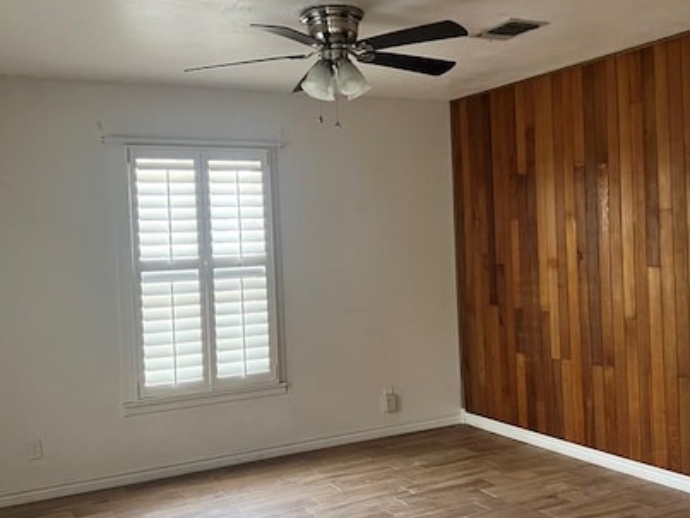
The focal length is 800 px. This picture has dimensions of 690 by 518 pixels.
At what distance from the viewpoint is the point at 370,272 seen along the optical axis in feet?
18.8

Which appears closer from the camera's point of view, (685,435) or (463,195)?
(685,435)

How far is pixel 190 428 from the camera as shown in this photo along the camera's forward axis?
16.9ft

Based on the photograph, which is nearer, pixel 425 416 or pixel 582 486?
pixel 582 486

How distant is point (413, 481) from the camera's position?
4.76 meters

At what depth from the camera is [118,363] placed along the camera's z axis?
4.95 metres

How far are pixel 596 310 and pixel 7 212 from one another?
139 inches

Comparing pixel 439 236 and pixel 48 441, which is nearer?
pixel 48 441

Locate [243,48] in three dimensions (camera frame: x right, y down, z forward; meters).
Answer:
(-0.52, -1.10, 4.19)

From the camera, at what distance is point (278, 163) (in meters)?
5.39

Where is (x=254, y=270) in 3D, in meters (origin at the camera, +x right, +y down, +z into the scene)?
(-0.60, 0.08, 5.32)

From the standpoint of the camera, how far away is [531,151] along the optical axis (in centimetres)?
527

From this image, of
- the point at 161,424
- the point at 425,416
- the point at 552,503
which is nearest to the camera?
the point at 552,503

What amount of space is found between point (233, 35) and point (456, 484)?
9.14ft

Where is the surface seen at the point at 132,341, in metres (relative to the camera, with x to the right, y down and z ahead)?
(-1.30, 0.50, 4.99)

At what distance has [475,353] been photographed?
5968 millimetres

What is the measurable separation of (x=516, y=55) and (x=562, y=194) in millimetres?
987

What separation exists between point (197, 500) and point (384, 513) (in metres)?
1.11

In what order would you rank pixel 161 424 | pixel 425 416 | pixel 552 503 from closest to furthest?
pixel 552 503
pixel 161 424
pixel 425 416

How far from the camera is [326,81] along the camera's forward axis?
3.37m

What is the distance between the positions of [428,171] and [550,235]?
1.19 metres

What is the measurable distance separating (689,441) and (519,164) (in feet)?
6.87

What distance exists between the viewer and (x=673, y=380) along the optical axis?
432cm
